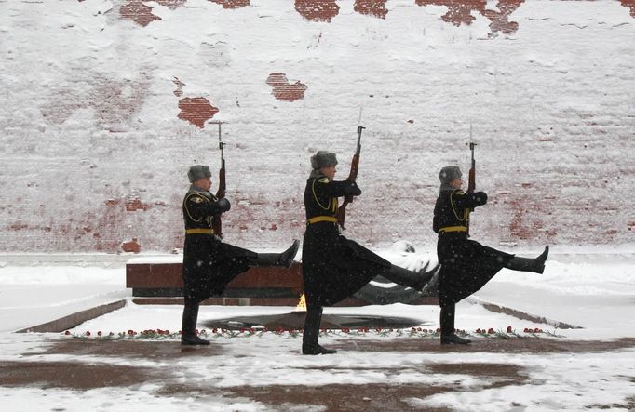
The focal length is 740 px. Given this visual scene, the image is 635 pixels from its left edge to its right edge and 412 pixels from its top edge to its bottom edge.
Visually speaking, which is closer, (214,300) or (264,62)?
(214,300)

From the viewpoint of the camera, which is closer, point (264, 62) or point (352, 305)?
point (352, 305)

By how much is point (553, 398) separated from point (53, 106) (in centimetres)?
1269

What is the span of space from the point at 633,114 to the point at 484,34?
10.4ft

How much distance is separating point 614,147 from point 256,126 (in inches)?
265

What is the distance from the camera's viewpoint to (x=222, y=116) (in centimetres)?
1408

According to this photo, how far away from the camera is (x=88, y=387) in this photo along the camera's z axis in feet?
12.1

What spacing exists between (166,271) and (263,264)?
4656 millimetres

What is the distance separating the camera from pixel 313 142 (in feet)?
45.9

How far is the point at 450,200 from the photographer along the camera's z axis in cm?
555

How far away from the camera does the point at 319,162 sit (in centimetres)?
518

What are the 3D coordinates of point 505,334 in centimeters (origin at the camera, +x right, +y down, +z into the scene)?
(148, 101, 586)

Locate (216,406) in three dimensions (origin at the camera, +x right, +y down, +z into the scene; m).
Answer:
(-0.44, 0.87, 3.21)

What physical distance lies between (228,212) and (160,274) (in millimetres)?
4107

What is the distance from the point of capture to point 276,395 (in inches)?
137

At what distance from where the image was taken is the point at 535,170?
13.9 metres

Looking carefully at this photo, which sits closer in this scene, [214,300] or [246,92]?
[214,300]

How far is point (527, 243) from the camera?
13727mm

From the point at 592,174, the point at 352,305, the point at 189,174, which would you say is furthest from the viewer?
the point at 592,174

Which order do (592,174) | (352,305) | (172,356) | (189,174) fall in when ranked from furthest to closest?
(592,174)
(352,305)
(189,174)
(172,356)

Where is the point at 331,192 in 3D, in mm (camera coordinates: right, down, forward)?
(91, -94, 5000)

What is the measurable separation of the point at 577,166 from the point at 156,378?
38.1 ft

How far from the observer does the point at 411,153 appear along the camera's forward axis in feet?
45.7
